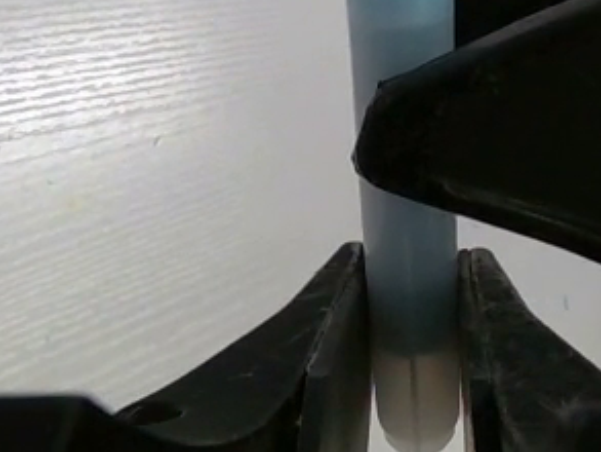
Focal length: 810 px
[request] I'm wondering how far the spot at pixel (509, 111) is from the highlighter near (401, 19). Reply in plain English.
[reply] distance from the highlighter near (401, 19) to the spot at pixel (509, 111) is roughly 0.7 inches
[request] Find which of the highlighter near (401, 19) and the spot at pixel (179, 35) lies farther from the camera. Reply in plain English.
[reply] As for the highlighter near (401, 19) and the spot at pixel (179, 35), the farther away is the spot at pixel (179, 35).
[request] What depth does the camera see the spot at pixel (232, 29) at? Reply in plain English.
[reply] From the lens, the spot at pixel (232, 29) is about 12.4 inches away.
